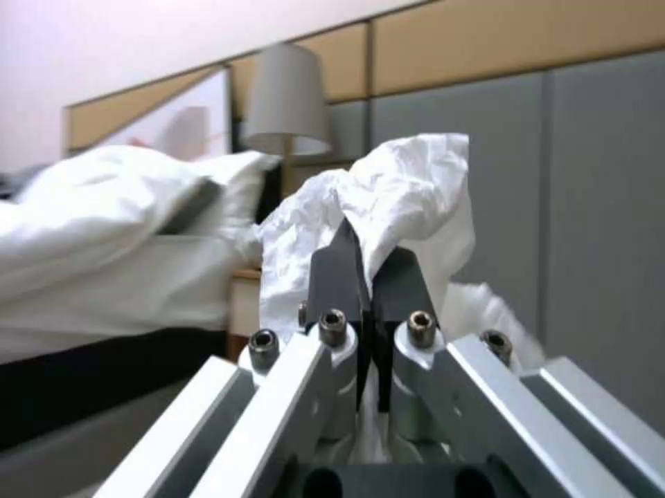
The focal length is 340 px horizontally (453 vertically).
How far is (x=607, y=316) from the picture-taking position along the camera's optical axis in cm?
88.4

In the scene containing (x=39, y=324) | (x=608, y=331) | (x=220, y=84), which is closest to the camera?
(x=39, y=324)

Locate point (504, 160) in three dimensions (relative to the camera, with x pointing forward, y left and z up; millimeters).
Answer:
(991, -506, 198)

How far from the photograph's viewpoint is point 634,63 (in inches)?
33.25

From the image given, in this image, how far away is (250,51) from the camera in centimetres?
142.5

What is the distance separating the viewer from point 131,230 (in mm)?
827

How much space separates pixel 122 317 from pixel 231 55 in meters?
1.00

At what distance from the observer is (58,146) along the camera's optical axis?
7.062 ft

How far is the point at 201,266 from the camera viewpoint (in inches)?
40.59

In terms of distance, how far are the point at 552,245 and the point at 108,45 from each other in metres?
2.27

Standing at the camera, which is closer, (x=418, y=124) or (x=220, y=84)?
(x=418, y=124)

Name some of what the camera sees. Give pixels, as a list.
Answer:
- tissue [409, 187]

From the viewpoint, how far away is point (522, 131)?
38.02 inches

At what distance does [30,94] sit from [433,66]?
2725 millimetres

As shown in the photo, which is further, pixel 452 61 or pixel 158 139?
pixel 158 139

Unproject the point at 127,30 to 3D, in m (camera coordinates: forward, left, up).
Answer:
(1.804, 1.105, 0.888)

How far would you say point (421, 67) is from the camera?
1103 mm

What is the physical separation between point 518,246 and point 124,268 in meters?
1.06
